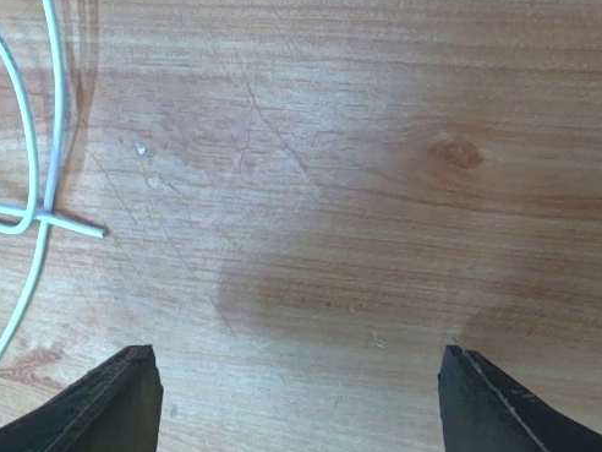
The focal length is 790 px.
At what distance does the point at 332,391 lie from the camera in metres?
0.163

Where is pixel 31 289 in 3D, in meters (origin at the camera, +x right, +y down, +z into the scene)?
(-0.062, 0.015, 0.181)

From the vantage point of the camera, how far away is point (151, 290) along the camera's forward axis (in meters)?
0.171

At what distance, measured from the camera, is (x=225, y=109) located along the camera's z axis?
156 mm

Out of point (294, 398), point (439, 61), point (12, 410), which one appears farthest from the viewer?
point (12, 410)

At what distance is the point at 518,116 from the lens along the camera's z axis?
0.455 ft

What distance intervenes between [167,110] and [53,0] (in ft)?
0.106

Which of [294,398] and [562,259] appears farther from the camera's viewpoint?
[294,398]

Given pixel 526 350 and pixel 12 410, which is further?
pixel 12 410

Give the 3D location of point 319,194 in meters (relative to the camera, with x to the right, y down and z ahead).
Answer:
(0.004, -0.006, 0.154)

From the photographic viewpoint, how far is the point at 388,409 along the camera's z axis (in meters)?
0.160

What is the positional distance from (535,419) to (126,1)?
0.109 m

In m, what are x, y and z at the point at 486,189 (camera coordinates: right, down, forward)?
(0.033, -0.006, 0.143)

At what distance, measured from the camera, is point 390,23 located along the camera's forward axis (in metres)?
0.141

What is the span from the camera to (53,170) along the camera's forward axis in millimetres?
171

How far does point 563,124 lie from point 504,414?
0.057m

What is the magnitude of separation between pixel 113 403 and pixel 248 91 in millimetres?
68

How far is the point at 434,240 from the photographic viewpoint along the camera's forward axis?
14.9 cm

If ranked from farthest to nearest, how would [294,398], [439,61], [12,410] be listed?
[12,410] > [294,398] > [439,61]

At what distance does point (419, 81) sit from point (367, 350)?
0.054 metres

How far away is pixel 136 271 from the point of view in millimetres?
171

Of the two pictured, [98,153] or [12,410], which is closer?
[98,153]

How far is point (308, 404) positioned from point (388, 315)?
0.091 ft
